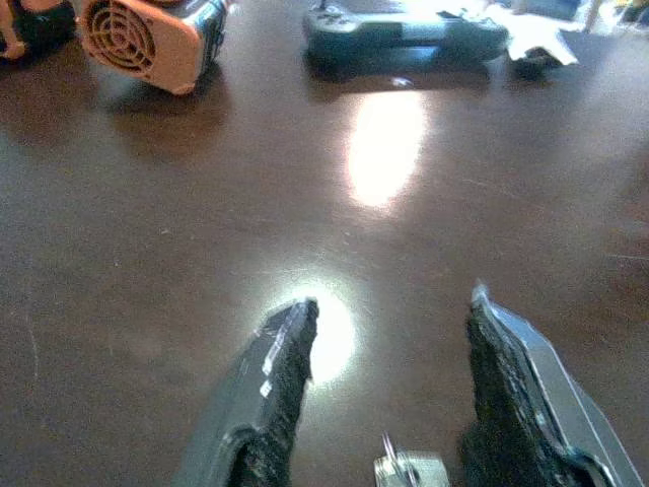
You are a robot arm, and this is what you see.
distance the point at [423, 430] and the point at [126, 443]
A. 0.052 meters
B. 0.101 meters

B

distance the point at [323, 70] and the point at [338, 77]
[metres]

0.018 meters

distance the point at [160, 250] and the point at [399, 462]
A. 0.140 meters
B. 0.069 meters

A

